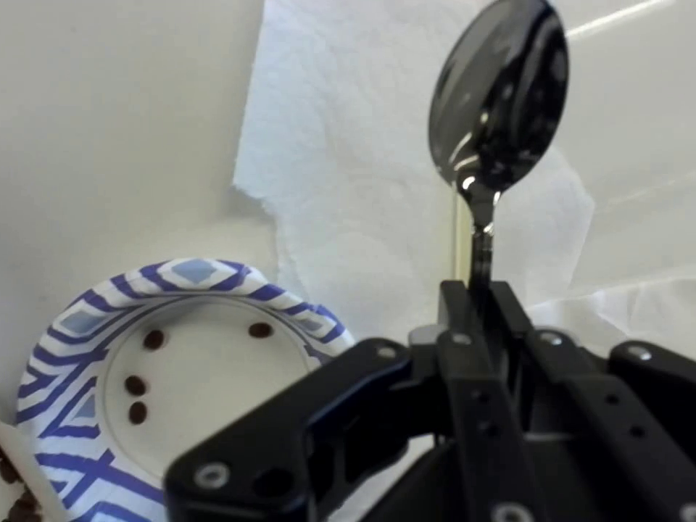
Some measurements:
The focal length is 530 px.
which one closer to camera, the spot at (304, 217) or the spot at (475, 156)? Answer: the spot at (475, 156)
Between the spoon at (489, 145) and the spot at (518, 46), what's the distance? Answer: 1.0 inches
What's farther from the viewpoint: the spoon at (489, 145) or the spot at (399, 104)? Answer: the spot at (399, 104)
